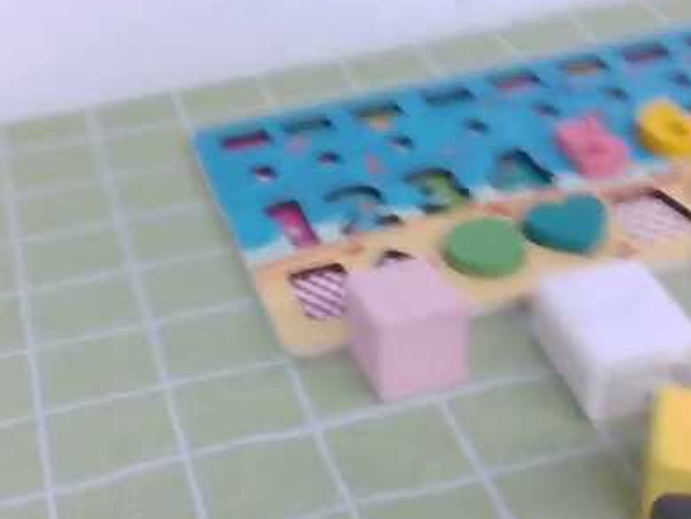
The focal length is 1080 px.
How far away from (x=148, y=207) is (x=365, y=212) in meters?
0.104

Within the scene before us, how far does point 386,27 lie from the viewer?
0.643m

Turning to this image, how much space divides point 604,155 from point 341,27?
0.640 feet

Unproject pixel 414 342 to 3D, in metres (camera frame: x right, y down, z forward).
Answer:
(0.025, 0.030, 0.389)

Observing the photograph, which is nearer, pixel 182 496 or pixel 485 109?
pixel 182 496

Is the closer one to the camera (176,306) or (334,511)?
(334,511)

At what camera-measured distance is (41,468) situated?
376 millimetres

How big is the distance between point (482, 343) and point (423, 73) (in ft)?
0.747

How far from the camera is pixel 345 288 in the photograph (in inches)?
16.03

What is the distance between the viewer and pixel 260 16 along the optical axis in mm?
615

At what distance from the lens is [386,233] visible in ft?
1.567

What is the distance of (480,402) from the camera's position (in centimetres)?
39.8

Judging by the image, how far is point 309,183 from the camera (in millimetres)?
513

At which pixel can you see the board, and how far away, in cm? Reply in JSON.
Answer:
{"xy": [276, 228], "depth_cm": 48.5}

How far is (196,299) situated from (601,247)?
0.565 feet

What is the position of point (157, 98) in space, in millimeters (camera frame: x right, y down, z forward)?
(-103, -88, 594)

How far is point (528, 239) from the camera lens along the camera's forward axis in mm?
471

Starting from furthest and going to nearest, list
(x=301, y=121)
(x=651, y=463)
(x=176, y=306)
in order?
(x=301, y=121) > (x=176, y=306) > (x=651, y=463)

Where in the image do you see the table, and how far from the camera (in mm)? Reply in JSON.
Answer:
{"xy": [13, 448], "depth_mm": 384}
